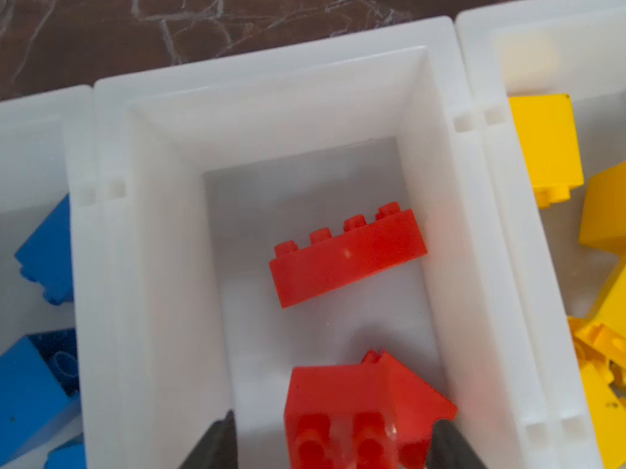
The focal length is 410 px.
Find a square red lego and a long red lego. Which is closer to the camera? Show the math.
Square red lego: pixel (343, 454), depth ≈ 11.3 cm
Long red lego: pixel (349, 260), depth ≈ 16.8 cm
Comparison: 11.3 < 16.8
Closer to the camera: square red lego
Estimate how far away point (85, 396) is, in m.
0.118
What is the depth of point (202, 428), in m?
0.148
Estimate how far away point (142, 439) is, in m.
0.116
